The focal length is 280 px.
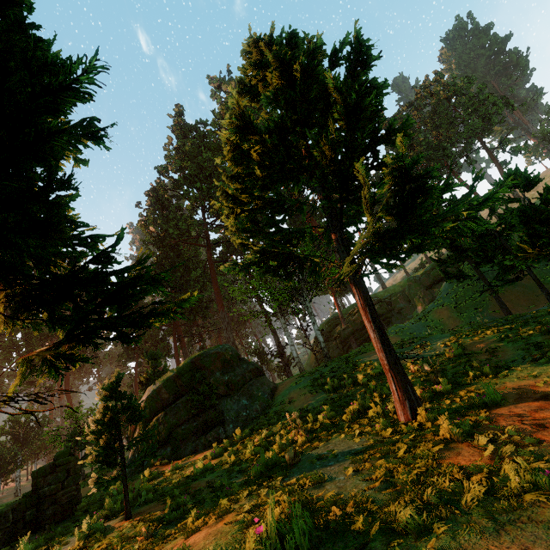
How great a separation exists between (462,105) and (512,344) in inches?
2340

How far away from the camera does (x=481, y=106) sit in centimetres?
5172

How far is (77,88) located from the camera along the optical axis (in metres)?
1.22

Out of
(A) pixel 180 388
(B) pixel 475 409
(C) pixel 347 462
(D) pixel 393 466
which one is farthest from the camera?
(A) pixel 180 388

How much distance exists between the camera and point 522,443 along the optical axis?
3.77 meters

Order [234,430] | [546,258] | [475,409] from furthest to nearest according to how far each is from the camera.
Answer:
[234,430], [546,258], [475,409]

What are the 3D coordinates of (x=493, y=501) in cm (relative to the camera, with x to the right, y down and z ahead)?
(217, 225, 273)

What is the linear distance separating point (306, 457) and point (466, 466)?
3.63 metres

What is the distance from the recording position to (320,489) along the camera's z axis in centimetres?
418

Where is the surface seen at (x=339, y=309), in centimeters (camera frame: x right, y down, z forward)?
(1012, 543, 4291)

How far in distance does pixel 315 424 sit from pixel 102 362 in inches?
2575

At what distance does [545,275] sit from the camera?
2247 cm

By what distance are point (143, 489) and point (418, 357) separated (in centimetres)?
1206

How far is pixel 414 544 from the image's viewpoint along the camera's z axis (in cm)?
237

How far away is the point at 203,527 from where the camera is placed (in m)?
4.35

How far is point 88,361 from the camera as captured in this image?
2.03 metres

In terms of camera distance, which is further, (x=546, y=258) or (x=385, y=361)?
(x=546, y=258)

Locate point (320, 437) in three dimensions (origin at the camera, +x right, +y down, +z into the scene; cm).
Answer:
(125, 442, 746)

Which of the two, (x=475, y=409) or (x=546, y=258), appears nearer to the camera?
(x=475, y=409)

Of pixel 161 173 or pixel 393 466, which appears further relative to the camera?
pixel 161 173

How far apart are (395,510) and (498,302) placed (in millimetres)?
23284

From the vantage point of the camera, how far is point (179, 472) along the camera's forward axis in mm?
10922

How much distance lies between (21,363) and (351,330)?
4160 centimetres
